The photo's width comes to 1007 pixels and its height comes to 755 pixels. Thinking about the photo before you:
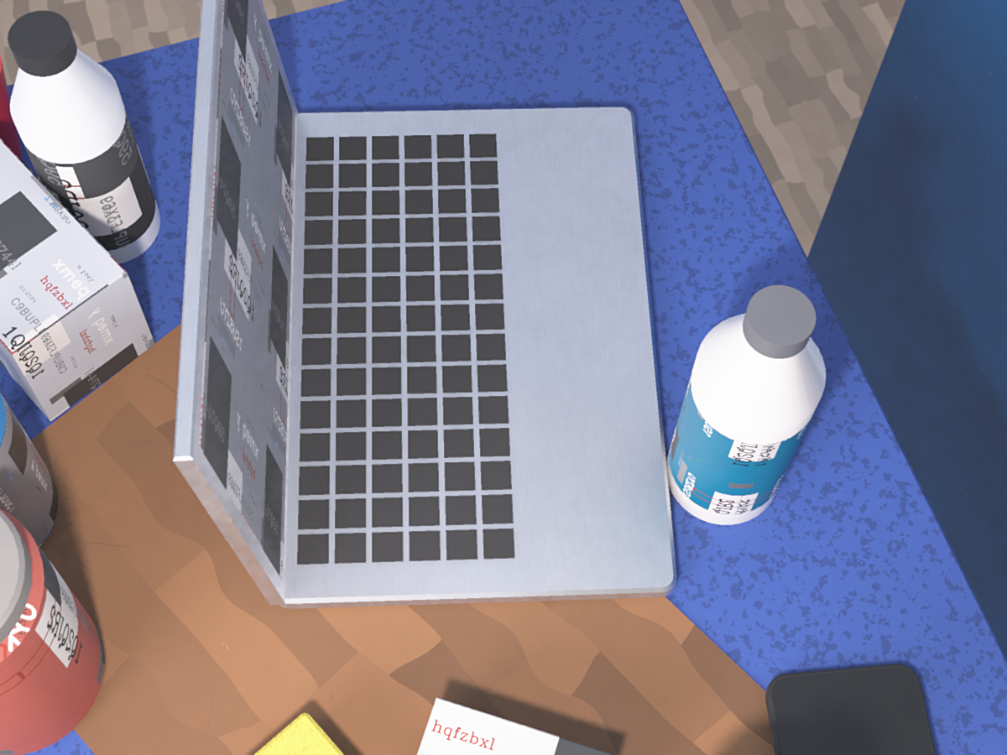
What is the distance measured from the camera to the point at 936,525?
817 millimetres

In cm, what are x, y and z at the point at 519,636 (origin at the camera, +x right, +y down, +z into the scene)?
(0.8, 13.2, 78.3)

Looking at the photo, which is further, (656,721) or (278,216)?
(278,216)

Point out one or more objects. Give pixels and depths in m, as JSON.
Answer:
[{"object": "bottle", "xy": [746, 408], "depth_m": 0.700}]

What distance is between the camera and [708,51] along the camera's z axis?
198.4cm

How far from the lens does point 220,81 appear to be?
0.705 meters

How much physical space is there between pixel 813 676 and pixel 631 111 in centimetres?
35.0

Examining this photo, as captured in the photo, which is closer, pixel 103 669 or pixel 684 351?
pixel 103 669

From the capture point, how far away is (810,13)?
2.016 meters

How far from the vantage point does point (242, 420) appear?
705 millimetres

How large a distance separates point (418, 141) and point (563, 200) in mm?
93

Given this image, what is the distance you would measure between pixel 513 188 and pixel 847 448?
239 mm

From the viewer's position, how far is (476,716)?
2.354 ft

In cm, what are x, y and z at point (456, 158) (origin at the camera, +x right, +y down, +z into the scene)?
(-2.8, -12.7, 89.8)

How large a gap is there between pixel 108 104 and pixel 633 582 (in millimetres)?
359

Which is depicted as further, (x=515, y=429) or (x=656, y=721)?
(x=515, y=429)

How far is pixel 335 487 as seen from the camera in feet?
2.639

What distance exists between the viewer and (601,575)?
786mm
